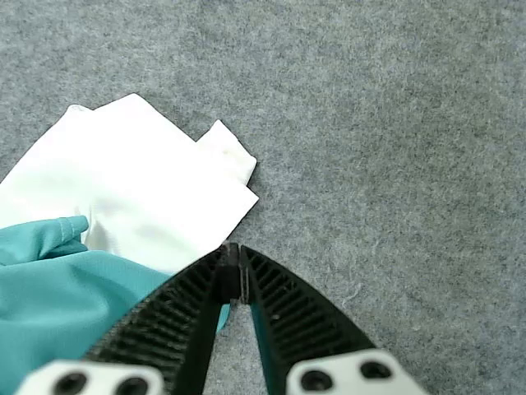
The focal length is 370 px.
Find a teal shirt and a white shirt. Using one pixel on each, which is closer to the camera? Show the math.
Teal shirt: pixel (58, 288), depth ~ 17.4 cm
White shirt: pixel (139, 190), depth ~ 23.3 cm
Comparison: 17.4 < 23.3
Closer: teal shirt
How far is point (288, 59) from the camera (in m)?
0.24
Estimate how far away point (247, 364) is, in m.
0.25
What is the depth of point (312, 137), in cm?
24.6
